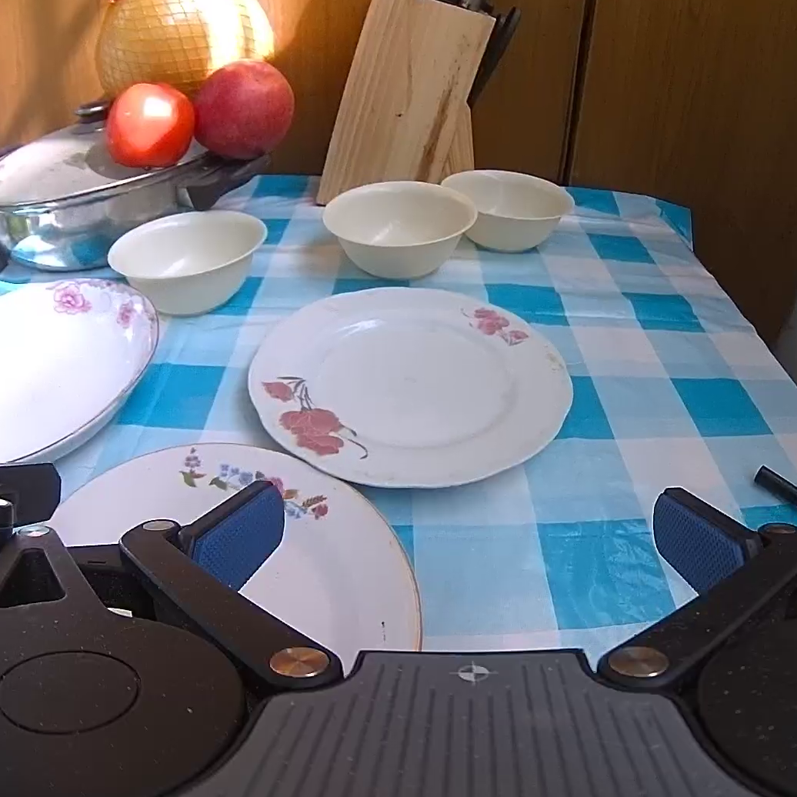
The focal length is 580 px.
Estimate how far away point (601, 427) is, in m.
0.315
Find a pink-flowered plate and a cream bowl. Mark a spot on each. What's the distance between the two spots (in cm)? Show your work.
Pink-flowered plate: pixel (35, 368), depth ≈ 28.6 cm
Cream bowl: pixel (395, 229), depth ≈ 45.3 cm
Offset across the image ≈ 23.9 cm
Depth offset = 45.3 - 28.6 = 16.7 cm
Total distance = √(offset across the image² + depth offset²) = √(23.9² + 16.7²) = 29.2 cm
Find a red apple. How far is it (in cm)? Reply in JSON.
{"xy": [245, 105], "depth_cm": 37.7}
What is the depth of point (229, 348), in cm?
33.8
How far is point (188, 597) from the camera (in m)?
0.066
